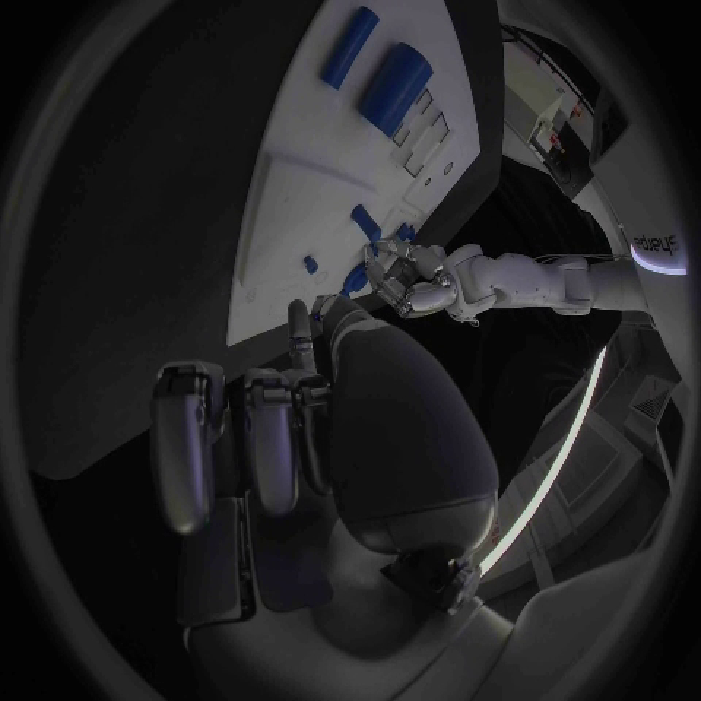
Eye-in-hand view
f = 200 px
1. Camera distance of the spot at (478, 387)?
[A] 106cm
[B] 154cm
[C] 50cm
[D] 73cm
[D]
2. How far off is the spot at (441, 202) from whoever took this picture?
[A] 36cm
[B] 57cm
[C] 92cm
[A]
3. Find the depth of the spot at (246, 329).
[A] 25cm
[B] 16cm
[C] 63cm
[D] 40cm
[A]
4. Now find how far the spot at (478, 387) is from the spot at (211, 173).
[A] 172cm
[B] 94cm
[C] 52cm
[B]
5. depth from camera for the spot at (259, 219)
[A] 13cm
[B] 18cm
[A]
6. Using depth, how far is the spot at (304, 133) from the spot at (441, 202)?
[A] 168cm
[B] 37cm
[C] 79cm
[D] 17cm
[B]
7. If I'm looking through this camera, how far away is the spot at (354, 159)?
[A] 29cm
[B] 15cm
[B]
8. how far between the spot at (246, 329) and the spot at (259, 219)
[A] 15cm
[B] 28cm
[A]
